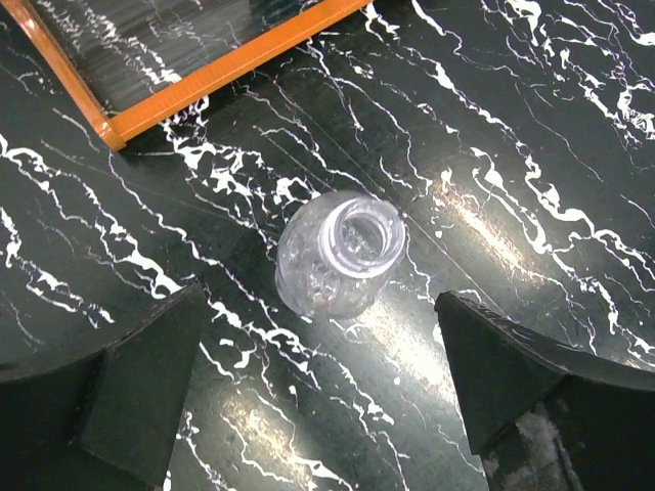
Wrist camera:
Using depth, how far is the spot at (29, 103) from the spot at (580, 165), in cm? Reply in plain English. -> The estimated distance from the spot at (580, 165) to the spot at (29, 103) is 51.4 centimetres.
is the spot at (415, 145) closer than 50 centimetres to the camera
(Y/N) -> Y
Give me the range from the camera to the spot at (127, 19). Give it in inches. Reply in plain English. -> Measured from the camera, the spot at (127, 19) is 14.1 inches away.
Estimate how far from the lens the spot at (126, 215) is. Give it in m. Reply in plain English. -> Relative to the camera, the spot at (126, 215) sits at a depth of 0.336 metres.
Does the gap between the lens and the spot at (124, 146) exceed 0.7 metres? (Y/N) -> N
